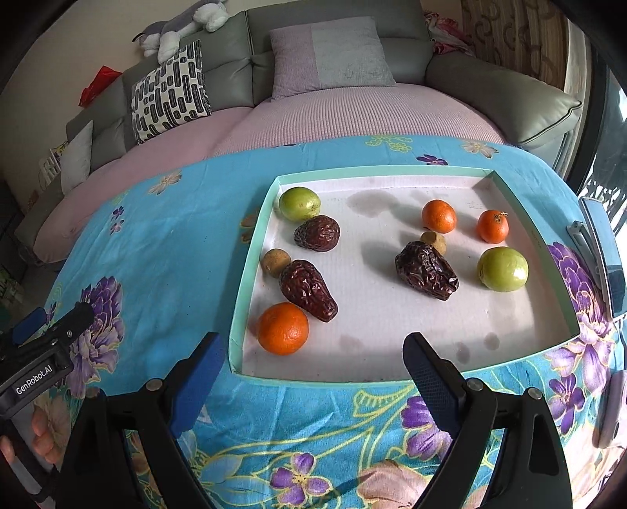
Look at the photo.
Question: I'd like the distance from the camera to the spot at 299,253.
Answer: ~23.3 cm

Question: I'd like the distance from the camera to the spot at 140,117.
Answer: ~64.8 cm

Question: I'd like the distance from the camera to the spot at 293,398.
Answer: ~15.8 cm

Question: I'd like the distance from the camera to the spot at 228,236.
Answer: ~27.3 cm

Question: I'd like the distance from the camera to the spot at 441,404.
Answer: ~6.8 cm

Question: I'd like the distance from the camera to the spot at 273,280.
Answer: ~22.0 cm

